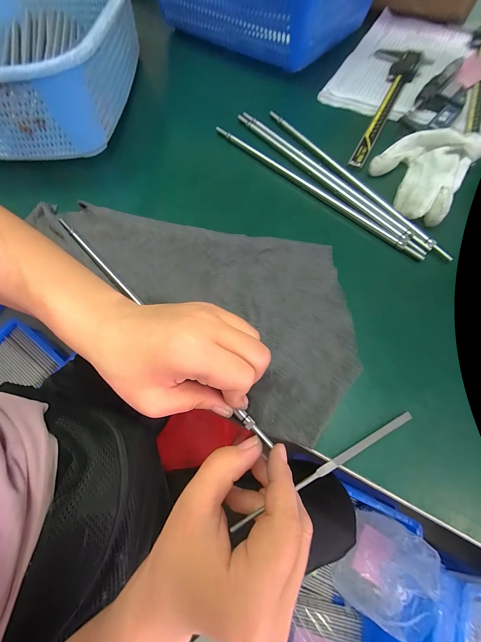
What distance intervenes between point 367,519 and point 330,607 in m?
0.213

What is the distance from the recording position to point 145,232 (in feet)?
0.772

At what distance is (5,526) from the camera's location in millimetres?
198

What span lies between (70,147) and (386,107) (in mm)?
387

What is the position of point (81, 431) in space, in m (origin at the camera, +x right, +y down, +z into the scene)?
(-0.180, 0.125, 0.275)

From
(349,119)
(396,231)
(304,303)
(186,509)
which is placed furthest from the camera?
(349,119)

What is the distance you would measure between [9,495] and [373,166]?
47.0 cm

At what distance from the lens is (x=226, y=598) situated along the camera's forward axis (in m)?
0.110

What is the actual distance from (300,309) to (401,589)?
23.33 inches

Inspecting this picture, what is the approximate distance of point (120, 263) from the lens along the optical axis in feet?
0.744

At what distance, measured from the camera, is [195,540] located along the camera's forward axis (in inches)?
5.05

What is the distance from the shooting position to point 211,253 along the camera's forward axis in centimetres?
21.8

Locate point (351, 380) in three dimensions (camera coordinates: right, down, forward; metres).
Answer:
(0.083, 0.044, 0.182)

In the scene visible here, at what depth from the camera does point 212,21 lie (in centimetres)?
37.6

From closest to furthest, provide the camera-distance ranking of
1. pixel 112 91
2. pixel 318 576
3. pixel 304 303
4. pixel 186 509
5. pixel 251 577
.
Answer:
pixel 251 577 < pixel 186 509 < pixel 304 303 < pixel 112 91 < pixel 318 576

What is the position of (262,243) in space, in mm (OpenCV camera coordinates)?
(20, -71, 222)

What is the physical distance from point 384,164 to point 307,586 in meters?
0.866

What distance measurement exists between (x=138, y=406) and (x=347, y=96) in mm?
446

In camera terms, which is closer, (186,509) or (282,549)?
(282,549)

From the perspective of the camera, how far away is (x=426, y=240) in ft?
0.745

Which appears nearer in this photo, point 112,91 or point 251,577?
point 251,577

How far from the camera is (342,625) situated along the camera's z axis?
0.549 metres

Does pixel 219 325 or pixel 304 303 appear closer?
pixel 219 325
